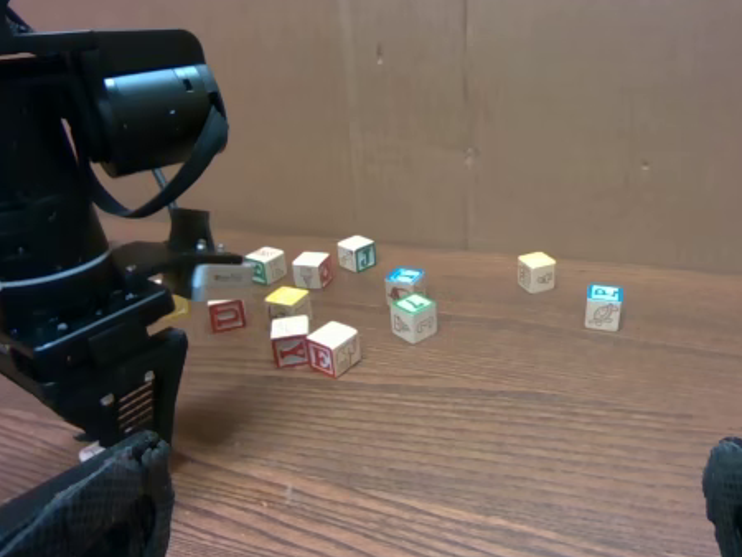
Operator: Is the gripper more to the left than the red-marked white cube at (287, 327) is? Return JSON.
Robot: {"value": false}
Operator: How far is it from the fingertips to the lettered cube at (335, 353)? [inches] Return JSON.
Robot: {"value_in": 13.2}
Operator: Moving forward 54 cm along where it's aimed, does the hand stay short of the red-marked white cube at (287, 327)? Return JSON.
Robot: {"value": false}
